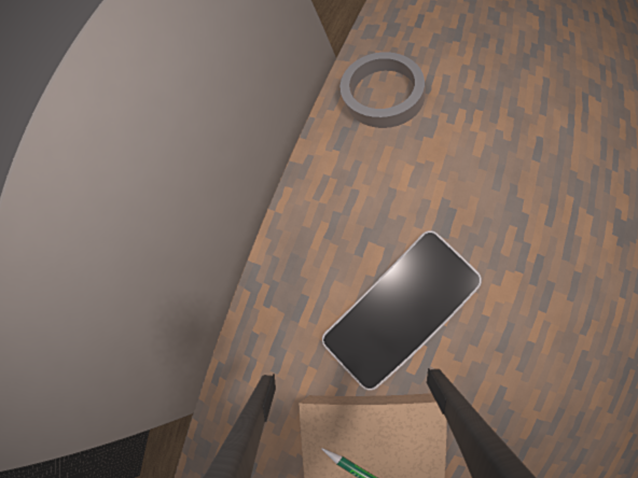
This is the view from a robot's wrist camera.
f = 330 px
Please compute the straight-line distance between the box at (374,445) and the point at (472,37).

49.0 centimeters.

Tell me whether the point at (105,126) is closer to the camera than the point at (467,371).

No.

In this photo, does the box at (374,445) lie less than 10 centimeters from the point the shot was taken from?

No.

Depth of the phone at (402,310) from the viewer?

30.1 centimeters.

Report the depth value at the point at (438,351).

29.0 centimeters.

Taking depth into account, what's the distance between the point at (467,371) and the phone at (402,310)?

9.1 centimeters.

